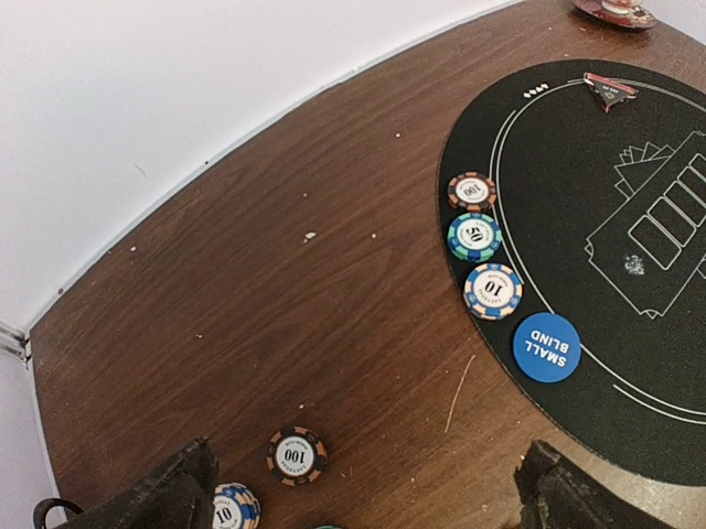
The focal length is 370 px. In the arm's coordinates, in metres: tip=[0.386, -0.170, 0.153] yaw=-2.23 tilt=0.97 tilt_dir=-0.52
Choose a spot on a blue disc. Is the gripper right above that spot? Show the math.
Blue disc: pixel (547, 342)
Going straight down, the gripper lands at: (410, 471)
Error right in the picture ≈ 0.096 m
Error up in the picture ≈ 0.077 m
Picture right, in the arm's axes = (cos(yaw), sin(yaw)) = (cos(-2.23), sin(-2.23)) = (-0.612, -0.790)
Picture up, in the arm's axes = (-sin(yaw), cos(yaw)) = (0.790, -0.612)
Move = error right · picture right + error up · picture up = 0.096 · (-0.612, -0.790) + 0.077 · (0.790, -0.612) = (0.002, -0.123) m
Goal = tip + move = (0.386, -0.170) + (0.002, -0.123) = (0.388, -0.293) m
Length of the move = √(0.002² + (-0.123)²) = 0.123 m
Lined up (within 0.02 m)? 0.123 ≥ 0.02, so no
